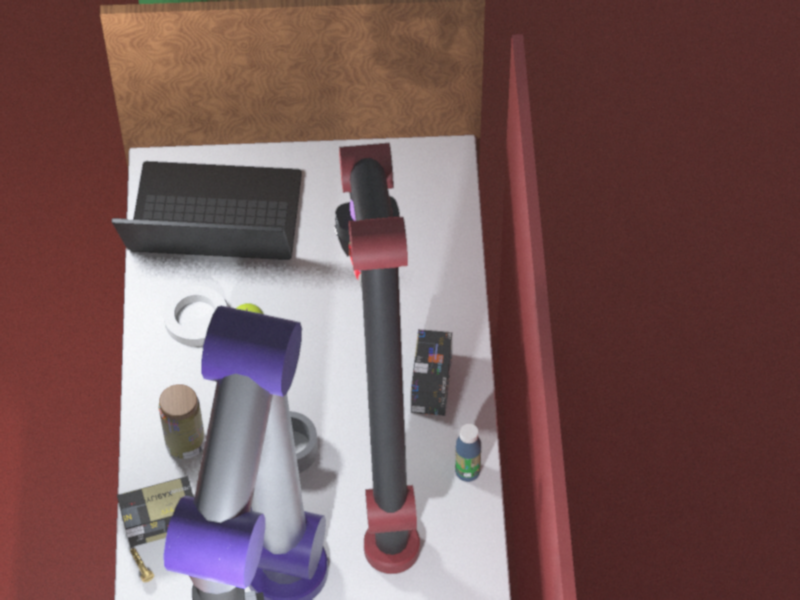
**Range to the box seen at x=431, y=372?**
Roughly 389 cm from the viewpoint.

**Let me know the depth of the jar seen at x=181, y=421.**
Roughly 378 cm.

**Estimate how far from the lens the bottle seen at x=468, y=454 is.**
Around 377 cm.

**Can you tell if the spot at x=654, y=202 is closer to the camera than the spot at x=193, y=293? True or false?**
false

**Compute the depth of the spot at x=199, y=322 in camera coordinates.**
Its depth is about 404 cm.

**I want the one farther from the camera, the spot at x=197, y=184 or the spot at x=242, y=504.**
The spot at x=197, y=184 is further.

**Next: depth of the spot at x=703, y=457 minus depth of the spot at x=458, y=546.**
Roughly 90 cm farther from the camera.

